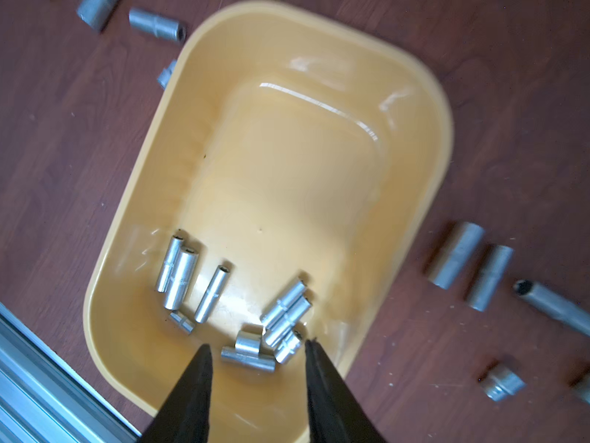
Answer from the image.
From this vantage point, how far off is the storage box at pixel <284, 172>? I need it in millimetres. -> 202 mm.
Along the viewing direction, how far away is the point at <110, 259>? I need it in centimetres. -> 15 cm.
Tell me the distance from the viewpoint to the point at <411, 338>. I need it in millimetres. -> 210 mm.
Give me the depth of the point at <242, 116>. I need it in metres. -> 0.20 m.
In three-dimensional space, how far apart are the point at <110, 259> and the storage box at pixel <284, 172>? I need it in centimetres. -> 14 cm.
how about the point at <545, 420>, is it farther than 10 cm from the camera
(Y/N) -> Y.
